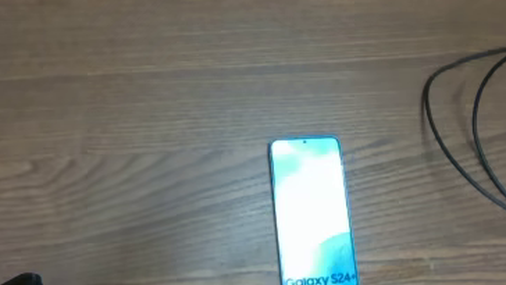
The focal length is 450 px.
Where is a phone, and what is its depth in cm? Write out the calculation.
Pixel: (316, 246)
Opposite edges: (276, 220), (348, 212)
Size in pixels = √((348 − 276)² + (220 − 212)²) = 72 px
Actual size ≈ 7.4 cm
Distance = focal length × actual size ÷ size in pixels = 450 × 7.4 ÷ 72 = 46.2 cm
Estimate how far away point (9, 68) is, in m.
0.46
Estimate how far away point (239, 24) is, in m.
0.51
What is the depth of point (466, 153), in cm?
50.8
